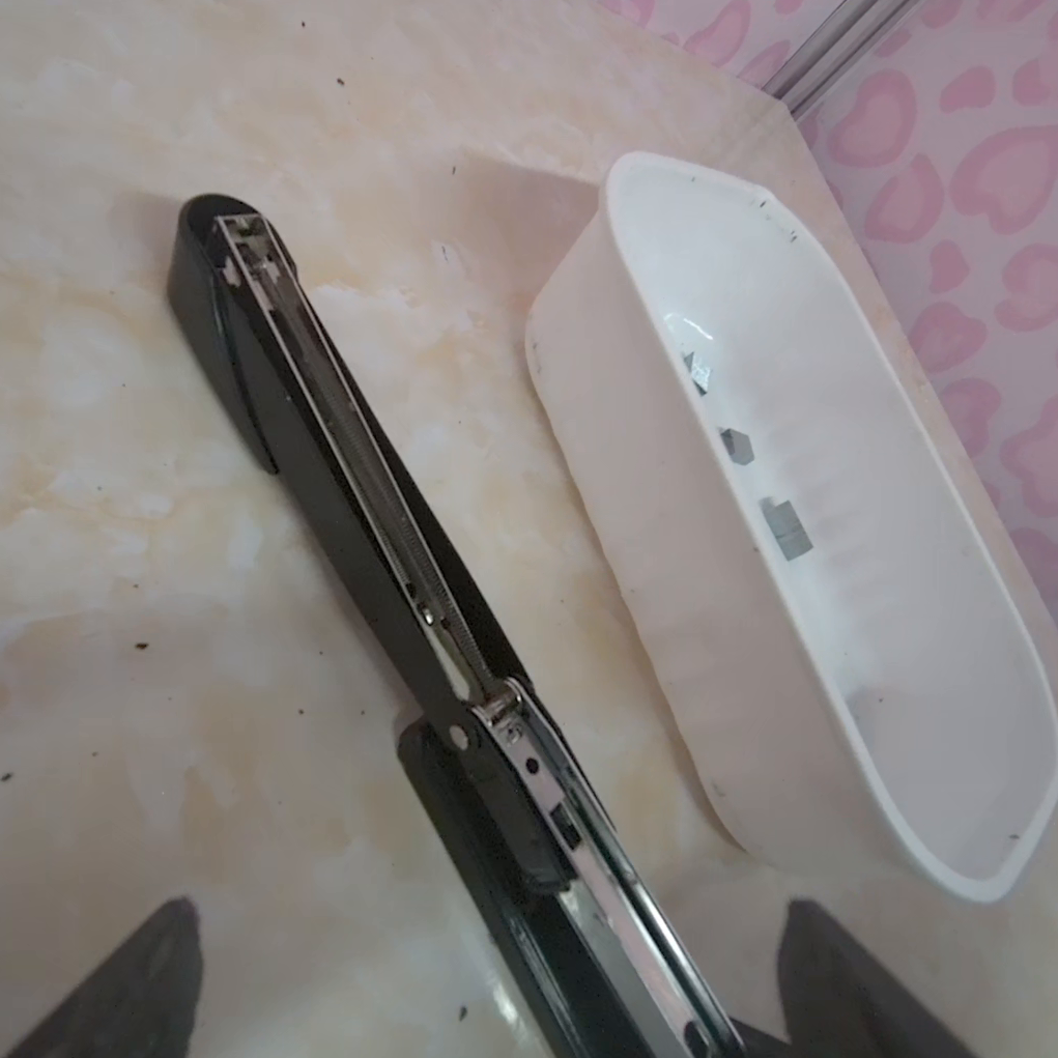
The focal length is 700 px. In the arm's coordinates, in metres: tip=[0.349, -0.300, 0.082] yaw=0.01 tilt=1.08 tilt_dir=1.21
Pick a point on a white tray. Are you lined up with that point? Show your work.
White tray: pixel (920, 718)
Going straight down, the gripper lands at: (277, 950)
Offset right in the image ≈ 0.265 m
Offset up in the image ≈ 0.078 m
Image right, in the arm's axes = (cos(yaw), sin(yaw)) = (cos(0.01), sin(0.01)) = (1.000, 0.010)
Image up, in the arm's axes = (-sin(yaw), cos(yaw)) = (-0.010, 1.000)
Move = offset right · image right + offset up · image up = 0.265 · (1.000, 0.010) + 0.078 · (-0.010, 1.000) = (0.264, 0.081) m
Target = tip + move = (0.349, -0.300) + (0.264, 0.081) = (0.613, -0.219) m
Length of the move = √(0.264² + 0.081²) = 0.276 m
Lined up (within 0.02 m)? 0.276 ≥ 0.02, so no
